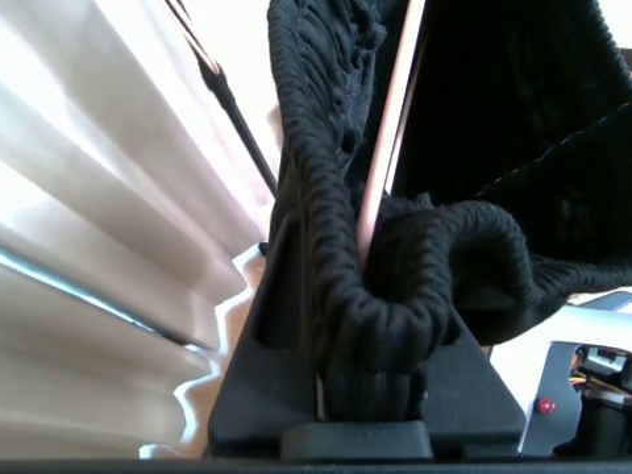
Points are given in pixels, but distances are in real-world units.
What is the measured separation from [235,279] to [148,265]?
33.7 cm

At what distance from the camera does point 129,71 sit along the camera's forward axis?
0.750 meters

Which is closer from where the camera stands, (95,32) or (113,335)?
(95,32)

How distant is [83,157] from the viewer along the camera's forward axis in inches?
27.75

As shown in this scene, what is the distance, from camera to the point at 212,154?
3.350 ft

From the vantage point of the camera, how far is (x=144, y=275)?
0.971m

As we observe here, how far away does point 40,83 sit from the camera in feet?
2.052

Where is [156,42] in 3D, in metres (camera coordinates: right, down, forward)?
(-0.326, -0.396, 0.867)

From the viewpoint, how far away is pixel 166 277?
1.077 meters

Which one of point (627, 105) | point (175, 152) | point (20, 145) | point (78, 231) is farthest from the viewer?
point (175, 152)

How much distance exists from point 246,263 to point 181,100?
26.50 inches

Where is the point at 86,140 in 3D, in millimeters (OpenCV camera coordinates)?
(-387, -163, 715)

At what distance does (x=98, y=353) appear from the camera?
0.908 meters

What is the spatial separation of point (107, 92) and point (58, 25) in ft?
0.452

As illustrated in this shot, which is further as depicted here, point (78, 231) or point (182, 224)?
point (182, 224)

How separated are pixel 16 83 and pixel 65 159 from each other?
141 mm

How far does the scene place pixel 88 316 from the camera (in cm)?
80.0

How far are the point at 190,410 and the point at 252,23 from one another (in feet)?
3.715

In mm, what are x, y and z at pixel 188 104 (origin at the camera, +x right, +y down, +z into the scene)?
(-298, -311, 1003)

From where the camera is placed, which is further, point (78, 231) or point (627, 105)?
point (78, 231)

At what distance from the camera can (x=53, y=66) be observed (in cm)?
65.4

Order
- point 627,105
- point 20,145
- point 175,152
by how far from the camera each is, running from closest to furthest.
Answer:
point 627,105
point 20,145
point 175,152

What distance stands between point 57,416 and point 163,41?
76.8 cm
